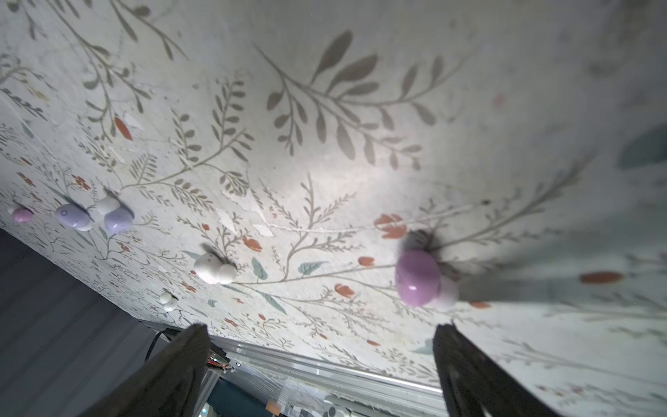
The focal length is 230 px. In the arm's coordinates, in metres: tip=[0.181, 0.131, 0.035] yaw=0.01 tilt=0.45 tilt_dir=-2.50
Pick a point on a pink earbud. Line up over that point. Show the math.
Pink earbud: pixel (419, 278)
Where the gripper would land: (347, 273)
Error right in the image ≈ 0.027 m
Error up in the image ≈ 0.030 m (as if seen from straight overhead; perspective puts the point's pixel below the landing spot)
Image right, in the arm's axes = (cos(yaw), sin(yaw)) = (cos(0.01), sin(0.01)) = (1.000, 0.010)
Image up, in the arm's axes = (-sin(yaw), cos(yaw)) = (-0.010, 1.000)
Move = error right × image right + error up × image up = 0.027 × (1.000, 0.010) + 0.030 × (-0.010, 1.000) = (0.027, 0.030) m
Goal = tip + move = (0.181, 0.131) + (0.027, 0.030) = (0.208, 0.161) m
Distance to move = √(0.027² + 0.030²) = 0.040 m
Lined up already (within 0.02 m)? 0.040 ≥ 0.02, so no
